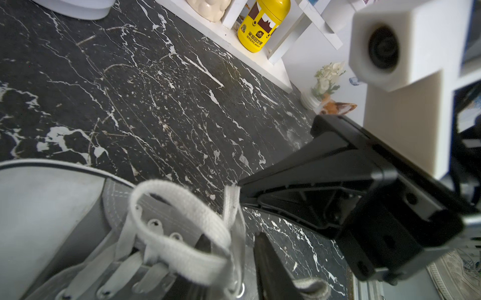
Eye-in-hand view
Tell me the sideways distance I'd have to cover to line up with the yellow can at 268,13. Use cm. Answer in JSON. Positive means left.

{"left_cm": -6.9}

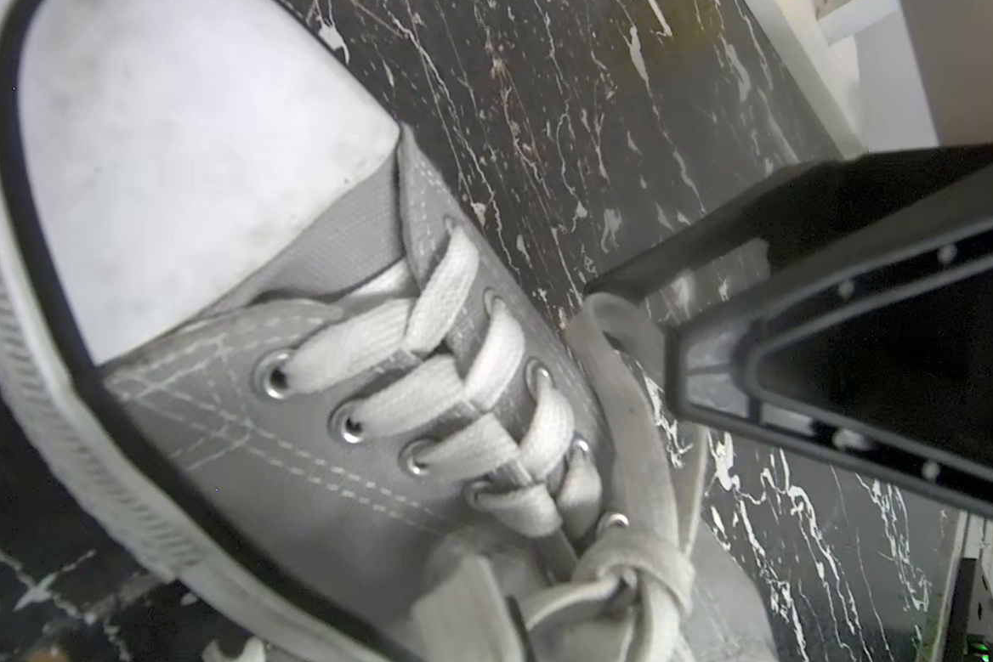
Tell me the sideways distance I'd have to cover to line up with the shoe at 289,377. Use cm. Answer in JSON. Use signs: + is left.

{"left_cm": 3.2}

